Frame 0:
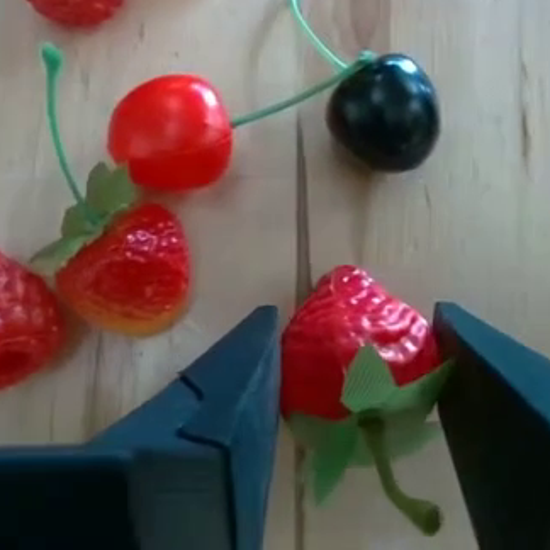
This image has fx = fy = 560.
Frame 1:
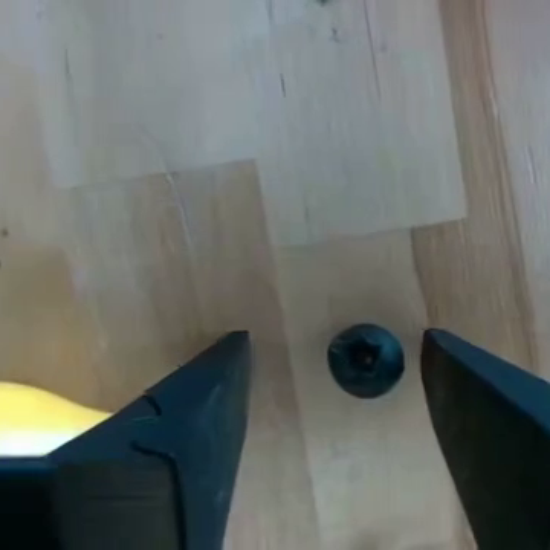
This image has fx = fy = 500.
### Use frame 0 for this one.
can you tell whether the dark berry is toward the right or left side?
right

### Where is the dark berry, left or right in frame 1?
right

